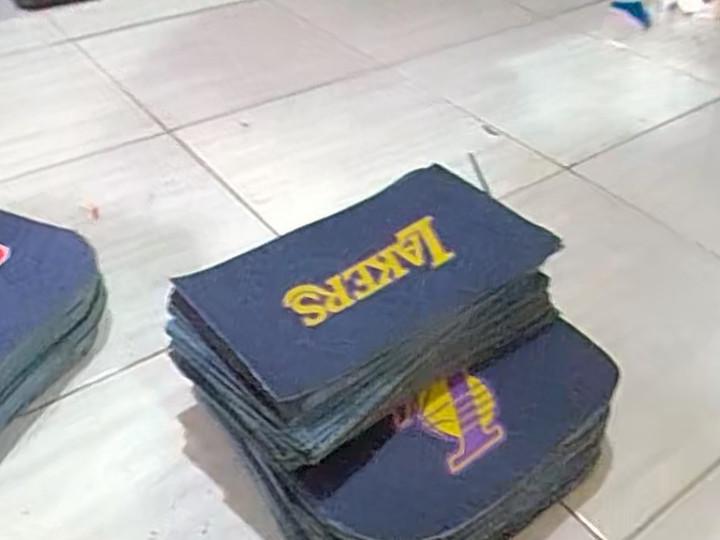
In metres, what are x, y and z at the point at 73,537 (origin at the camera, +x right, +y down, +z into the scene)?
(-0.224, 0.209, 0.569)

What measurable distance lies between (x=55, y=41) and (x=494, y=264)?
971mm

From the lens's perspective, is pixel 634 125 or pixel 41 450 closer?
pixel 41 450

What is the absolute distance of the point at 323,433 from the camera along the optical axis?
48.9 centimetres

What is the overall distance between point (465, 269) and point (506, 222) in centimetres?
6.8

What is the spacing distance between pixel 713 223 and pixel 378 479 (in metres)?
0.617

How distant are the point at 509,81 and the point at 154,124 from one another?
1.821ft

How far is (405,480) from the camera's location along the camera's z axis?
1.714 feet

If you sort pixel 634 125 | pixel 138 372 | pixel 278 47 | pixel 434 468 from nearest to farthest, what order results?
pixel 434 468, pixel 138 372, pixel 634 125, pixel 278 47

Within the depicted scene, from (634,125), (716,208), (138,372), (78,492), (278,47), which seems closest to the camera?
(78,492)

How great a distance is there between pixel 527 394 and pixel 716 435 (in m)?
0.193

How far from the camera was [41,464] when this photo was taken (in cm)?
61.6

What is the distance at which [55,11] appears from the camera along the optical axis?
4.189 ft

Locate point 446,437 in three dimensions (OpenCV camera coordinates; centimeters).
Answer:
(6.4, 12.5, 54.4)

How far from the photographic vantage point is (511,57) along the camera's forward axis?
123.0cm

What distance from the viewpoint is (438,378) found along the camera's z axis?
576mm

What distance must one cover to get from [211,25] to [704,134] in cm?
79.7

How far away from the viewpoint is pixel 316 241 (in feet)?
2.022

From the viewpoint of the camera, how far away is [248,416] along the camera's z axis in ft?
1.742

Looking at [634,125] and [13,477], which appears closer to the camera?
[13,477]

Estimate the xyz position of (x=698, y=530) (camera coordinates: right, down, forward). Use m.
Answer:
(0.266, 0.205, 0.573)

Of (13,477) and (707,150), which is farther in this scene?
(707,150)

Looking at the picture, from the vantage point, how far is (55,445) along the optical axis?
63.0 cm
